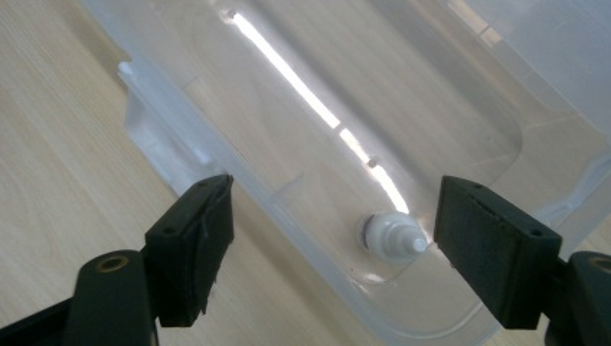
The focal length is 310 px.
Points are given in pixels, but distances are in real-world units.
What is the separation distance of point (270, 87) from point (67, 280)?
204 mm

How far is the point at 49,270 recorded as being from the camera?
0.223 metres

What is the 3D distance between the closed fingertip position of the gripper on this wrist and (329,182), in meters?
0.124

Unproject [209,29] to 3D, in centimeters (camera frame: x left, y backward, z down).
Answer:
(7.6, -24.9, -11.4)

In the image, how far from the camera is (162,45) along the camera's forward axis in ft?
0.807

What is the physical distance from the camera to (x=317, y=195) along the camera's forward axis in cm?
23.4

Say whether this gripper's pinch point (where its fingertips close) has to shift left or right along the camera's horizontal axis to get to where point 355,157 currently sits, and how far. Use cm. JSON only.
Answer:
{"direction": "right", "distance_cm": 2.9}

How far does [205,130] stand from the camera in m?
0.137

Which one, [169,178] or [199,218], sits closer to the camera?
[199,218]

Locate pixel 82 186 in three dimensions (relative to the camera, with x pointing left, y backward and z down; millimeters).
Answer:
(165, -231, 10)

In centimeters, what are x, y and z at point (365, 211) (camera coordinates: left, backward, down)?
(-4.5, -23.3, 2.9)

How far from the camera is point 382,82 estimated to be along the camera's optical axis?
246 millimetres

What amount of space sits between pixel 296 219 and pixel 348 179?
0.049m

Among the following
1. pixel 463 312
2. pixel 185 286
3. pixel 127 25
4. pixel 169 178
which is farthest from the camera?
pixel 127 25

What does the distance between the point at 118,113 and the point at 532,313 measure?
26.9 cm

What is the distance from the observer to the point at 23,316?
0.718 feet

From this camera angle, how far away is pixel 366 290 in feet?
0.743

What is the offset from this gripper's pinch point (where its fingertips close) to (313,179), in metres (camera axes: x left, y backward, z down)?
(0.002, -0.123, -0.001)

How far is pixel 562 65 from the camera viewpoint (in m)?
0.251

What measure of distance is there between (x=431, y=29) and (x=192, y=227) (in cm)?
25.6

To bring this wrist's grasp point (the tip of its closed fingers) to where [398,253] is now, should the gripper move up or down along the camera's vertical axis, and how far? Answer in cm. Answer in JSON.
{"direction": "down", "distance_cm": 4.6}

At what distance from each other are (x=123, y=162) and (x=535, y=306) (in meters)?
0.253

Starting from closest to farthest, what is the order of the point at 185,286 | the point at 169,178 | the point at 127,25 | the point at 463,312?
1. the point at 185,286
2. the point at 169,178
3. the point at 463,312
4. the point at 127,25

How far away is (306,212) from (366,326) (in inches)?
3.62

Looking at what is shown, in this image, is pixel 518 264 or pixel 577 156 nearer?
pixel 518 264

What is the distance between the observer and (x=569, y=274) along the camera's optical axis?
0.064 m

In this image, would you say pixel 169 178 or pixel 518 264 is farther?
pixel 169 178
